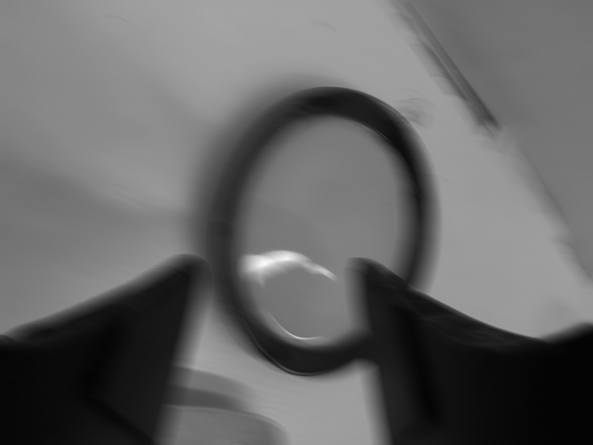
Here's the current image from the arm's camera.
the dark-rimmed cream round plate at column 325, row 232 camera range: 10.4 inches
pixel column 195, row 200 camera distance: 8.4 inches
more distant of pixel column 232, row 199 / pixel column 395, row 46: pixel column 395, row 46
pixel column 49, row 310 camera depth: 6.9 inches
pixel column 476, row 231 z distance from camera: 16.3 inches
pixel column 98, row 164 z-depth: 7.1 inches
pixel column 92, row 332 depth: 2.9 inches
